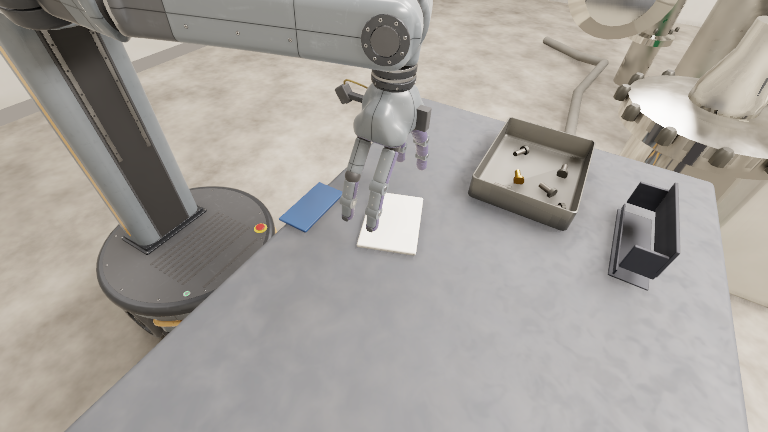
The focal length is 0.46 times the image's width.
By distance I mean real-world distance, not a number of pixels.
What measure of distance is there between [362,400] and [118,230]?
1302 millimetres

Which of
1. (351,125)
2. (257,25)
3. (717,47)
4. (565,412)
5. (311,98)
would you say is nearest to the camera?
(257,25)

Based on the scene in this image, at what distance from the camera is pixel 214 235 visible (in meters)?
1.322

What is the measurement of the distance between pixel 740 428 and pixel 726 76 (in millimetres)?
858

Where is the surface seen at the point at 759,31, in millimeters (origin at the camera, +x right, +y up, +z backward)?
(859, 422, -828)

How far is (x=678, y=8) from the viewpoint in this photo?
2.505 metres

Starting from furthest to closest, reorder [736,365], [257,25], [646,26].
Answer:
[646,26] → [736,365] → [257,25]

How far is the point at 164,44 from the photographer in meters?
3.096

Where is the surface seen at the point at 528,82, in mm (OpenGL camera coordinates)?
(1165, 1077, -2921)

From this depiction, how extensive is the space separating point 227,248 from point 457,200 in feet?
3.012

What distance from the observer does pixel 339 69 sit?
296.3 centimetres

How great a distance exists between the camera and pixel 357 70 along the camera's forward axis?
2.962 meters

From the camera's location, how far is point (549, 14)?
13.860ft

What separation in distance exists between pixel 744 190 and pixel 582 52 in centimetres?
261.7

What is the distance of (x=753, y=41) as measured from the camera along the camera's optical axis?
841mm

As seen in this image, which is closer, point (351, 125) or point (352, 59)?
point (352, 59)

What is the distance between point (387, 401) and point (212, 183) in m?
1.779

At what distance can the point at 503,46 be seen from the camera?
345.7 centimetres

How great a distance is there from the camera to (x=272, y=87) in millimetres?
2700

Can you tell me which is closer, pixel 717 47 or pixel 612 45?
pixel 717 47

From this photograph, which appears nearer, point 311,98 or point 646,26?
point 646,26

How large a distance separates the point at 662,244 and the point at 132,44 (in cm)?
364.3

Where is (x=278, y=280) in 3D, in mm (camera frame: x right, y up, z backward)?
(-162, -99, -557)
